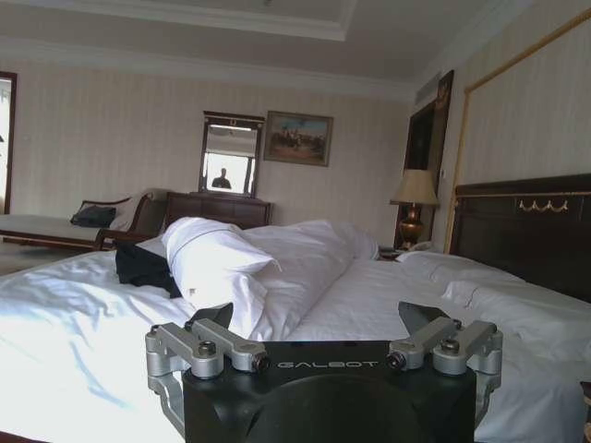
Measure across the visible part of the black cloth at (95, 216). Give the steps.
True span ≈ 41.3 cm
Edge pixels: (74, 214), (114, 218)
Apparent span = √((114 - 74)² + (218 - 214)²) = 40 px
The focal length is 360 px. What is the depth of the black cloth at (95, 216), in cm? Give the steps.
Depth = focal length · true span / apparent span = 360 · 41.3 / 40 = 371.7 cm
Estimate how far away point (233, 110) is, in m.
4.399
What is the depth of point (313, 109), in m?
4.396
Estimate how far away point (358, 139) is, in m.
4.425
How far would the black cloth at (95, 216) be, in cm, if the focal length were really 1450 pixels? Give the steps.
Depth = focal length · true span / apparent span = 1450 · 41.3 / 40 = 1497.1 cm
